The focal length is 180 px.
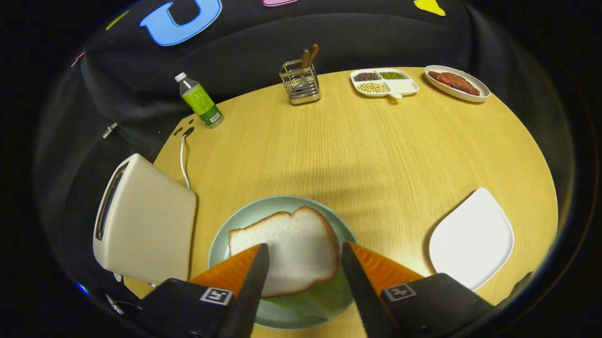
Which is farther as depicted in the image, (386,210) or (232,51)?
(232,51)

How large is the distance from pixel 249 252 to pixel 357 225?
13.6 cm

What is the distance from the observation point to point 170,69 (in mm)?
459

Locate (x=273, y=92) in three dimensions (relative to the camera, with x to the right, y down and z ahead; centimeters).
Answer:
(-8.8, -27.7, 53.4)

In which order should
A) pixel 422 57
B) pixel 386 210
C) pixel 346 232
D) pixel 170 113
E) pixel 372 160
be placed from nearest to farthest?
pixel 346 232
pixel 386 210
pixel 372 160
pixel 422 57
pixel 170 113

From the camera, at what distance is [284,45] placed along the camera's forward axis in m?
0.456

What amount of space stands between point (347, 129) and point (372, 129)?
0.046m

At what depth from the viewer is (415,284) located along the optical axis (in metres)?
0.062

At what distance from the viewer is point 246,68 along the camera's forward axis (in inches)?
20.57

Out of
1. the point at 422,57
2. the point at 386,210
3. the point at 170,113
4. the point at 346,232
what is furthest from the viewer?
the point at 170,113

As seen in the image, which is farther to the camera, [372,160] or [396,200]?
[372,160]

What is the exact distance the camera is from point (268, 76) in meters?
0.558

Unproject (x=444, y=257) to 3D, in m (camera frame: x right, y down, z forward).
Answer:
(0.162, 0.113, 0.137)

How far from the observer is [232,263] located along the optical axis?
0.111 metres

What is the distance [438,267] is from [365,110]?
13.46 inches

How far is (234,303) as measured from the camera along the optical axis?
0.062 meters

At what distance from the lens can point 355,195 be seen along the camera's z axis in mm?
238

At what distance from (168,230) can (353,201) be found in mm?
264

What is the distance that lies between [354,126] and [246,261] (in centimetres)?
30.2

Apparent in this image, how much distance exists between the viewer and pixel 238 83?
0.572m

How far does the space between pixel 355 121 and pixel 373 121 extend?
36mm

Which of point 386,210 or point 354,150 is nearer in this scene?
point 386,210

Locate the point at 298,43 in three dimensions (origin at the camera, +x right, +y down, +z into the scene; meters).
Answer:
(-0.012, -0.454, 0.450)
